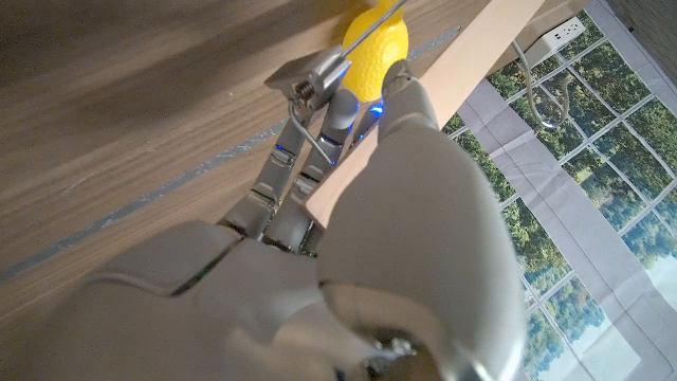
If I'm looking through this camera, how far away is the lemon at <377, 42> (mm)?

I'd estimate 195mm.

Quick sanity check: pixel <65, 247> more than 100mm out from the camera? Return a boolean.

True

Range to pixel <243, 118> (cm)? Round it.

Roughly 24cm.

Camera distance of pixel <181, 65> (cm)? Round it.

Approximately 16cm.

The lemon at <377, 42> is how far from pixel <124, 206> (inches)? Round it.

Just about 11in.

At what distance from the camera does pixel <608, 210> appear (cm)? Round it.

I'd estimate 58cm.

